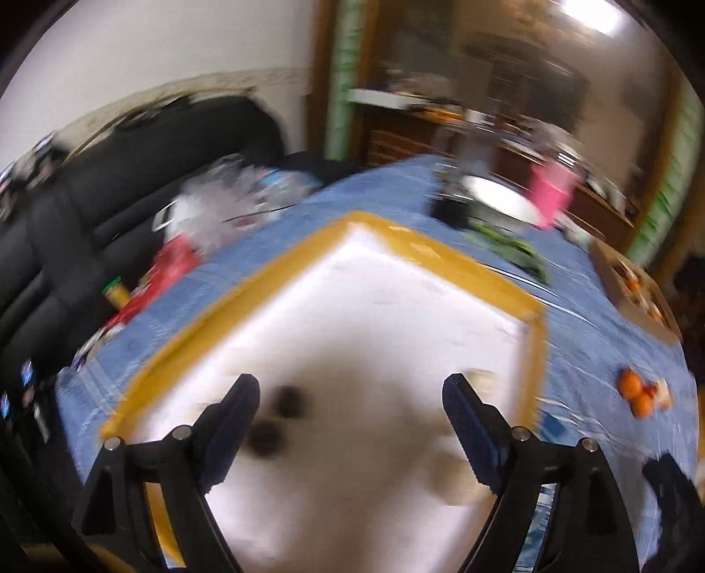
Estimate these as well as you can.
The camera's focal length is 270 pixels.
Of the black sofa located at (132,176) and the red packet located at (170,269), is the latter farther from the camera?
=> no
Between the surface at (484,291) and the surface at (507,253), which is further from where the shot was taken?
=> the surface at (507,253)
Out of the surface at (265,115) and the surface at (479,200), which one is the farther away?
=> the surface at (265,115)
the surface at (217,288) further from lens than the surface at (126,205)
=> no
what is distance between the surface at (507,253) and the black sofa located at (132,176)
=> approx. 937mm
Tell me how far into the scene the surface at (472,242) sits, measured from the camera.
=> approx. 312mm
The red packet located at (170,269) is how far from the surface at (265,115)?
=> approx. 799mm
